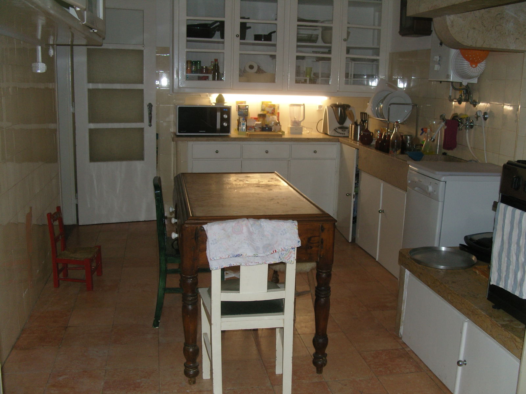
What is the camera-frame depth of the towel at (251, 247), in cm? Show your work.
Edge pixels: (206, 246), (299, 238)
Physical span parallel to the image plane ~ 34.1 cm
Span in pixels = sqrt((299 - 206)**2 + (246 - 238)**2) = 93 px
Focal length ~ 580 px
Distance from the camera = focal length * physical span / span in pixels = 580 * 34.1 / 93 = 212.7 cm
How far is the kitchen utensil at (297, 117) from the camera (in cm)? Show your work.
Edge pixels: (297, 103), (297, 134)
Physical span parallel to the image plane ~ 29.7 cm
Span in pixels = 134 - 103 = 31 px
Distance from the camera = focal length * physical span / span in pixels = 580 * 29.7 / 31 = 555.7 cm
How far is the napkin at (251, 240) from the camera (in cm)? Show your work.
Edge pixels: (206, 246), (299, 239)
Physical span parallel to the image plane ~ 34.2 cm
Span in pixels = sqrt((299 - 206)**2 + (246 - 239)**2) = 93 px
Distance from the camera = focal length * physical span / span in pixels = 580 * 34.2 / 93 = 213.3 cm
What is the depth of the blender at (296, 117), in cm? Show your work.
Edge pixels: (297, 103), (297, 134)
Physical span parallel to the image plane ~ 29.7 cm
Span in pixels = 134 - 103 = 31 px
Distance from the camera = focal length * physical span / span in pixels = 580 * 29.7 / 31 = 555.7 cm
